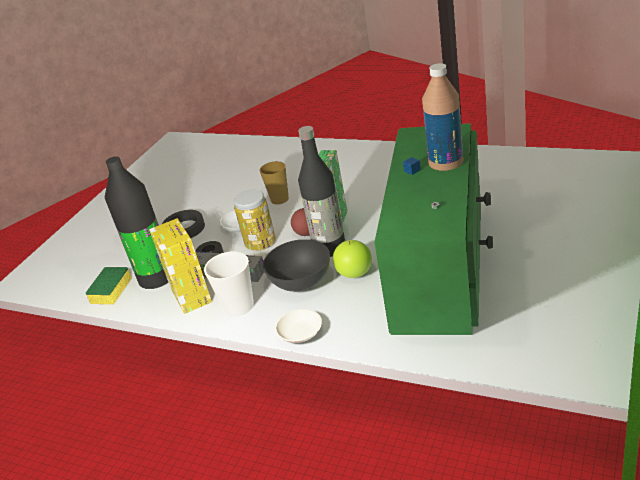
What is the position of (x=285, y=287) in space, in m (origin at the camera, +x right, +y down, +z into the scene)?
(-0.071, 0.098, 1.534)

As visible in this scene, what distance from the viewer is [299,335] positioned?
4.780 ft

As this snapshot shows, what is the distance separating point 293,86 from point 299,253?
3436 mm

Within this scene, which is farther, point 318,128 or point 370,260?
point 318,128

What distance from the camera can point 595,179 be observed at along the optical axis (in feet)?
5.677

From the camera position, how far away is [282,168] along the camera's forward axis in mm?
1871

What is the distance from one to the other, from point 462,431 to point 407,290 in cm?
119.6

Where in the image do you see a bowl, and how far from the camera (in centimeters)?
(298, 325), 148.2 centimeters

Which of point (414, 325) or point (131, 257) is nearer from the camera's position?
point (414, 325)

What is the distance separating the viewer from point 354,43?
510.9cm

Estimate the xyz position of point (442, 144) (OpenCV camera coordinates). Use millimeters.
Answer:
(235, -183, 1424)

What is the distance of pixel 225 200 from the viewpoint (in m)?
1.946

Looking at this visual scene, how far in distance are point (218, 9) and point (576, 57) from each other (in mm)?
2038

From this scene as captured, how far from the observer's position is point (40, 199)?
4.082m

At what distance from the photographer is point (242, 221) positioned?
168.3 centimetres

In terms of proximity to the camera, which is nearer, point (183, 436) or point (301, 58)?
point (183, 436)

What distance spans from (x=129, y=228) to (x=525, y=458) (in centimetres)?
141.2

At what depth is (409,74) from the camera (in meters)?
4.755
